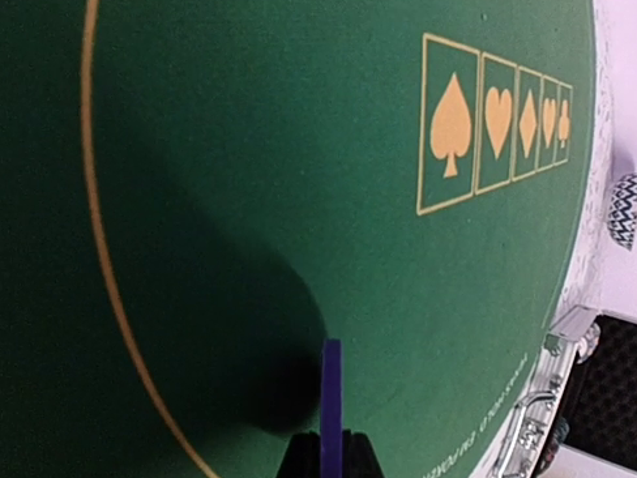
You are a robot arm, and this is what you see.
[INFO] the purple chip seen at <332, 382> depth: 3.6 in
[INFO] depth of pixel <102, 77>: 2.3 in
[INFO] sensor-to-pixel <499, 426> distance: 12.0 in
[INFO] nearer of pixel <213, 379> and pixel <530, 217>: pixel <213, 379>
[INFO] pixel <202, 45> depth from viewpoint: 2.8 in
